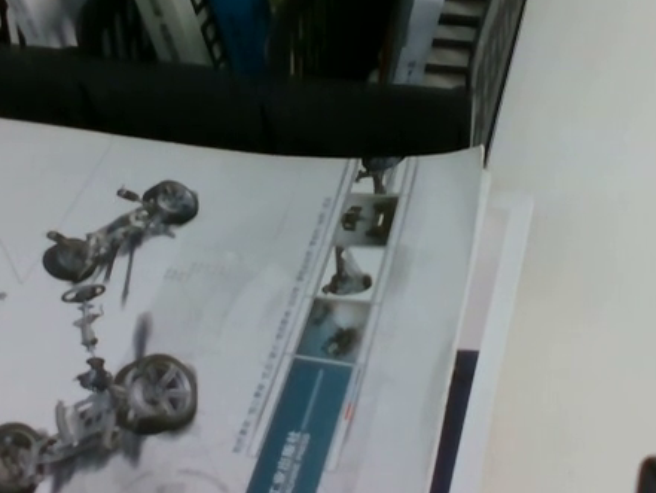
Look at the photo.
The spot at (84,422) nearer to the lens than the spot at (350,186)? yes
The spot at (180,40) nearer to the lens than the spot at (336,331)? no
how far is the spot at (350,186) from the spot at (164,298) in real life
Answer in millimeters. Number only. 84
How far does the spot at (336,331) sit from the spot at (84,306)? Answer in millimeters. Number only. 92
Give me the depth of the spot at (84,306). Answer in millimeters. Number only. 325
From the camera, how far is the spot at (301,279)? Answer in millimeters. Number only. 324
